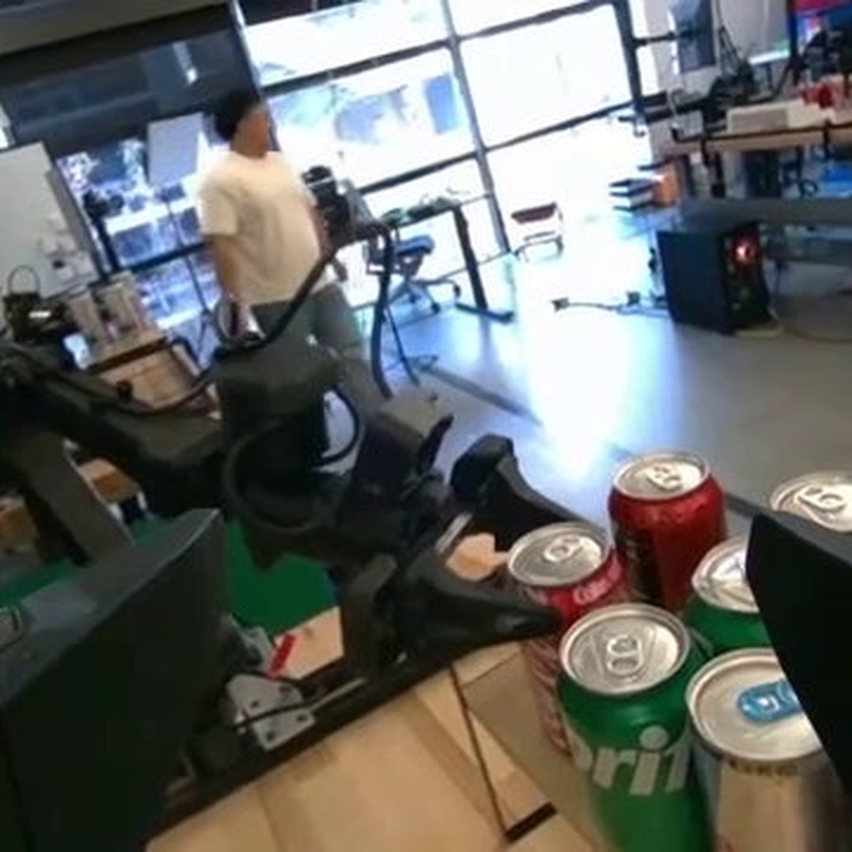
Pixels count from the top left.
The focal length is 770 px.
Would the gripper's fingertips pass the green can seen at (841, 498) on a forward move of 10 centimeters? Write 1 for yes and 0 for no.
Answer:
0
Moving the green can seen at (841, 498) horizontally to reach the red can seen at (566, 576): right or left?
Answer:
left
